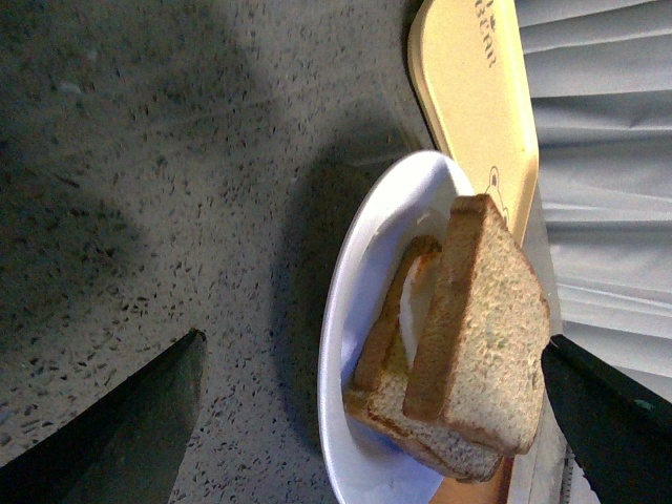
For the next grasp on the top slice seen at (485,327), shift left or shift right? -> Right.
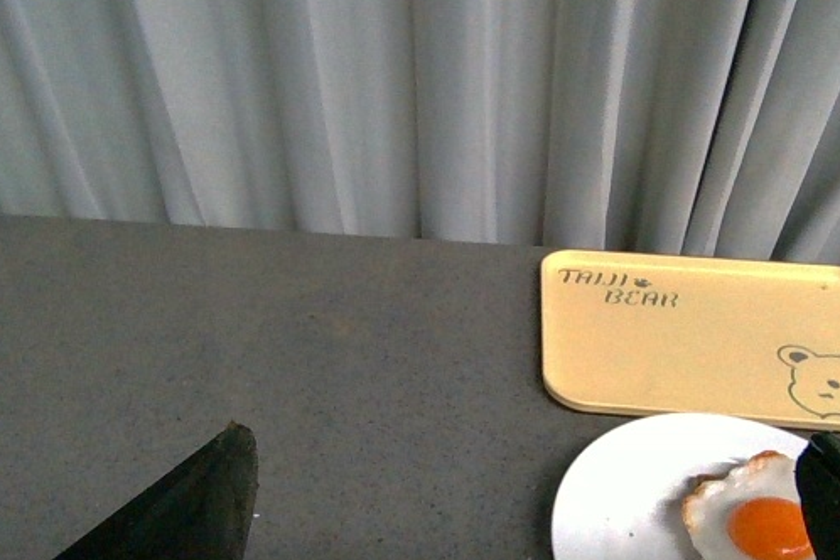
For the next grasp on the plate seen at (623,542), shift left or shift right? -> Right.
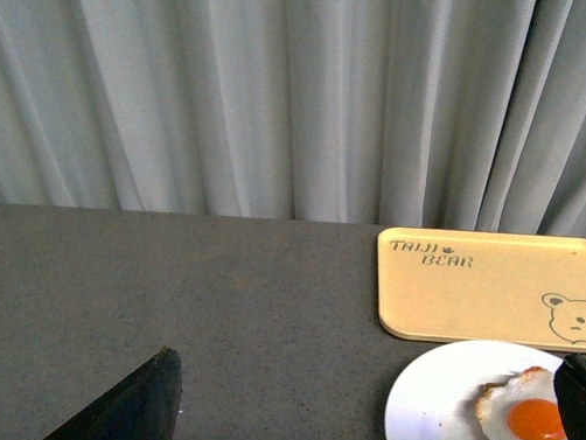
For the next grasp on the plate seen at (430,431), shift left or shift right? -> Right.
